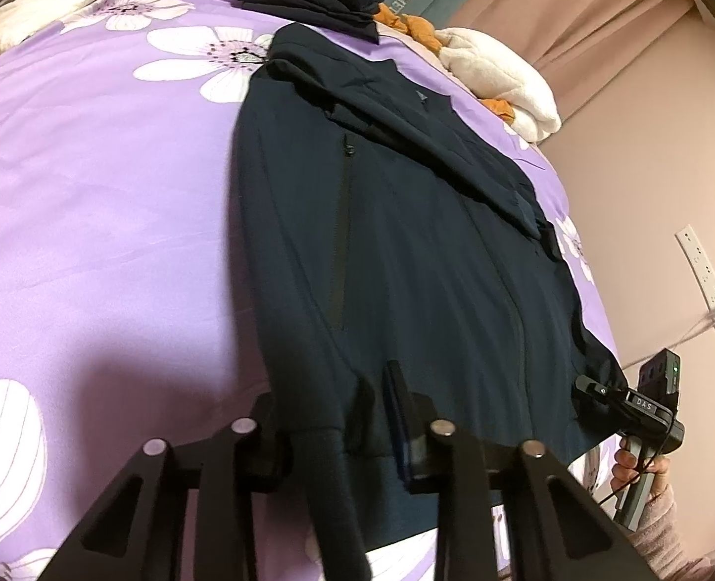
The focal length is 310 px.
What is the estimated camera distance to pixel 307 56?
251 mm

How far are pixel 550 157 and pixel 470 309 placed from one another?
169.1 centimetres

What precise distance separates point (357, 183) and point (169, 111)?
15.4cm

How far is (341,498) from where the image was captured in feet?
0.216

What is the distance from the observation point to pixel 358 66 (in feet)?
0.960

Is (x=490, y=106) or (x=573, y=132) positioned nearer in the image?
(x=490, y=106)

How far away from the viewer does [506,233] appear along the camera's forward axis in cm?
32.6

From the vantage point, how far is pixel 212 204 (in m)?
0.154

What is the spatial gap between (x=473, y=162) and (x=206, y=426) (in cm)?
39.5

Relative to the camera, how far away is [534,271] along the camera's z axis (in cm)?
31.6

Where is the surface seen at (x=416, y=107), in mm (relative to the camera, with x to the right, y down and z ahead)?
(79, -244, 353)

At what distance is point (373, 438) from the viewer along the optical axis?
12.3cm

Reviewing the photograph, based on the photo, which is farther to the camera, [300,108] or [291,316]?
[300,108]

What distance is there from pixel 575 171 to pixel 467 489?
169.5 centimetres

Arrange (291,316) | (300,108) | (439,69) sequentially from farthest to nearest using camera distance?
(439,69) > (300,108) > (291,316)

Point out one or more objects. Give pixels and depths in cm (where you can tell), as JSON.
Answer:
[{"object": "navy zip jacket", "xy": [399, 266], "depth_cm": 19.2}, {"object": "purple flowered bedspread", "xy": [101, 192], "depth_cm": 11.4}, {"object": "socket strip", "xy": [700, 271]}, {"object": "sleeve cuff", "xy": [340, 503], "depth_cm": 6.4}]

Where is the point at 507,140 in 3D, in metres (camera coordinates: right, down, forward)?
(0.406, -0.404, 0.689)

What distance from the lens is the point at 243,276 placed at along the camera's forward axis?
0.481 feet
